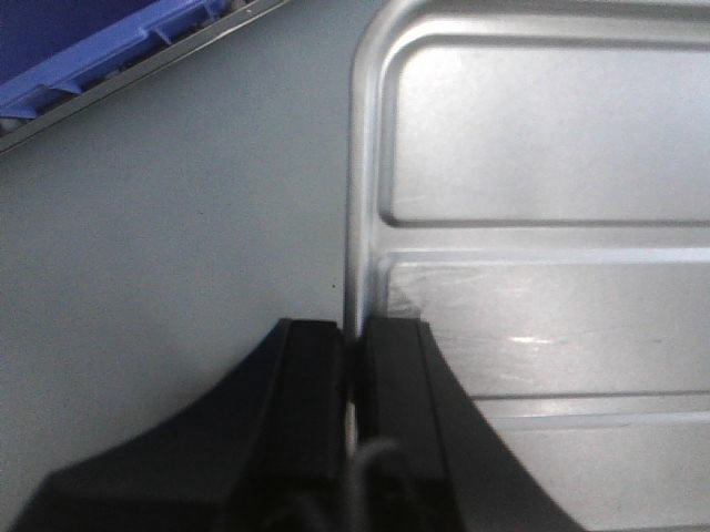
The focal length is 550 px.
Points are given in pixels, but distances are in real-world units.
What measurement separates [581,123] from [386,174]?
4.2 cm

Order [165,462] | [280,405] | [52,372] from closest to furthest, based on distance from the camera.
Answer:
[165,462]
[280,405]
[52,372]

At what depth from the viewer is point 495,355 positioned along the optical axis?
0.433 ft

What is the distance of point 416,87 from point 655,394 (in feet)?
0.330

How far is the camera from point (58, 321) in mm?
1027

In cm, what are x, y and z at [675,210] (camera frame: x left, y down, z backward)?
(-7.3, -0.7, -12.1)

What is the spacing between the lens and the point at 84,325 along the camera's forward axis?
3.376ft

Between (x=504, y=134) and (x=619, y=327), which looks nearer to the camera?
(x=504, y=134)

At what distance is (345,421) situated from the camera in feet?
0.295

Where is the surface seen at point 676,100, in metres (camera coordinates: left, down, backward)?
(-0.069, -0.029, -0.114)

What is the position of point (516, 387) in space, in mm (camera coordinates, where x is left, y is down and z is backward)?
(-43, 36, -137)

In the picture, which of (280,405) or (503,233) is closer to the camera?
(280,405)

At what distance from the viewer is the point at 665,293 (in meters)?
0.134

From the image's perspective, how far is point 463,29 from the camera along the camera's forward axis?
103 mm

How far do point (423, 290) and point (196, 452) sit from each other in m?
0.068

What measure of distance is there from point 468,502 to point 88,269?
1073 millimetres

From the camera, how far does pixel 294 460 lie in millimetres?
72

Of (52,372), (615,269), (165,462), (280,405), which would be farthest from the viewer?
(52,372)

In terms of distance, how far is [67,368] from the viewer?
3.396ft

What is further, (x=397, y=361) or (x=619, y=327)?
(x=619, y=327)

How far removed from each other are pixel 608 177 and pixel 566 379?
51mm

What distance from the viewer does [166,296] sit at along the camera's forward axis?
1030 mm

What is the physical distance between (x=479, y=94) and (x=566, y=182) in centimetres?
2.8
